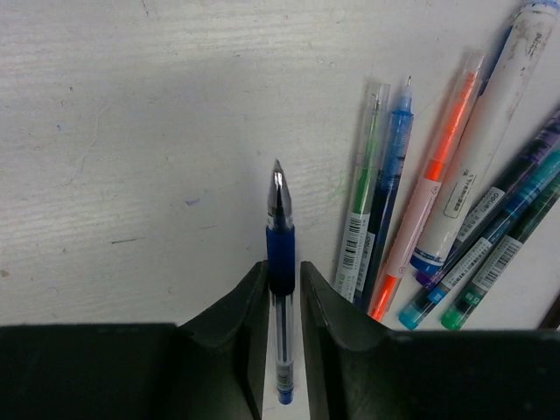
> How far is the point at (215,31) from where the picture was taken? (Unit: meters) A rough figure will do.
0.12 meters
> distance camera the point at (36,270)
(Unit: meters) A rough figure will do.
0.14 meters
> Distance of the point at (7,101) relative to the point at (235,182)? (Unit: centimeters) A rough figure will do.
8 centimeters
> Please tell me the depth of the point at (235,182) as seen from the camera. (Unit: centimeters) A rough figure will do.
14 centimeters
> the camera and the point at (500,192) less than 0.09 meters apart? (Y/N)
N
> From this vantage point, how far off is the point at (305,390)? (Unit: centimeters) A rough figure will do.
19 centimeters
